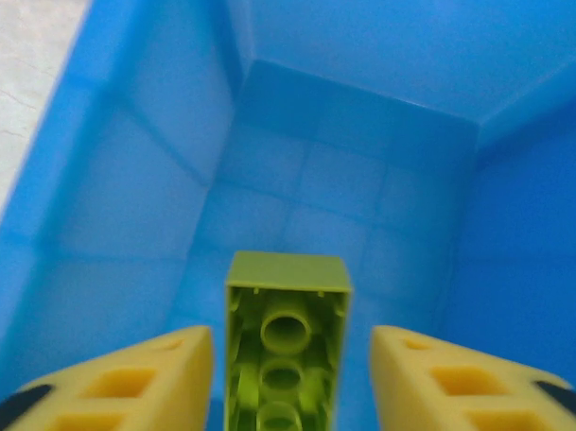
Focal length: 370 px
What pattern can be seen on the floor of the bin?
Faint straight lines cross to form a grid of squares.

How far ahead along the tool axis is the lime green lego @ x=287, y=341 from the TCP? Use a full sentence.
The approach depth from the fingertips to the lime green lego @ x=287, y=341 is about 0.7 cm.

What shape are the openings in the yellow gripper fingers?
The openings in the gripper fingers are roughly rectangular.

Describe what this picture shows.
A green toy brick with its hollow underside showing is between two yellow gripper fingers, above the inside of a blue bin.

